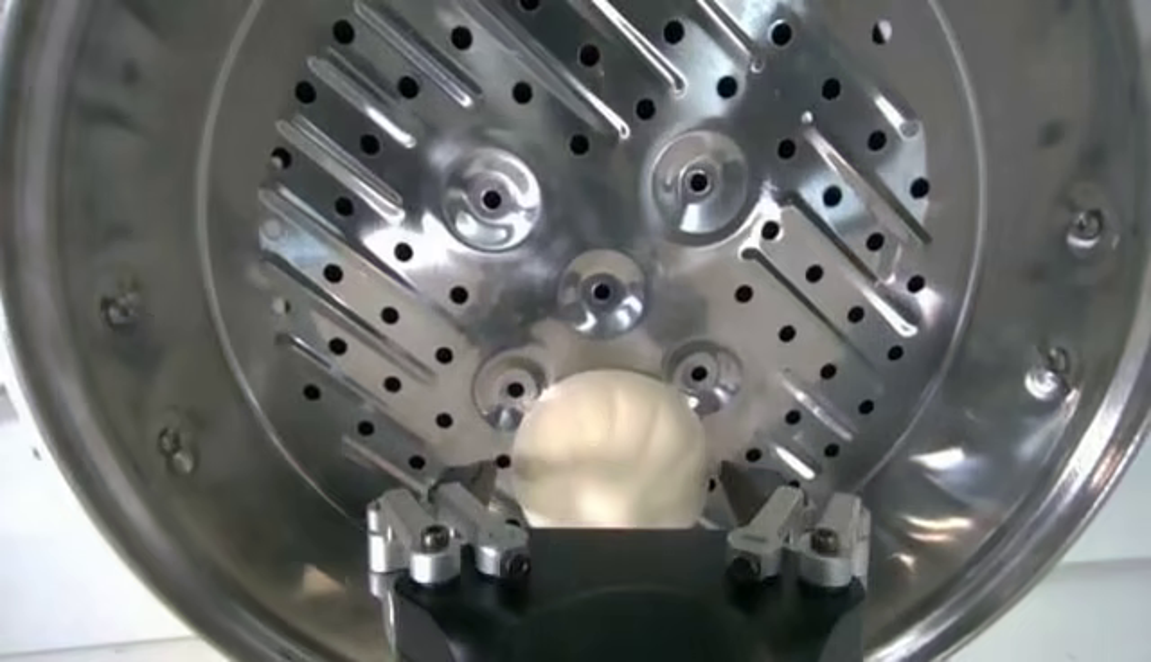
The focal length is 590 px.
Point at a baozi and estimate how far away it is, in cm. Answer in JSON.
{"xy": [608, 450], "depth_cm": 22.9}
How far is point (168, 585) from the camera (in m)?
0.171
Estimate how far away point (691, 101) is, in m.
0.197
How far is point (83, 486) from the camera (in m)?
0.157
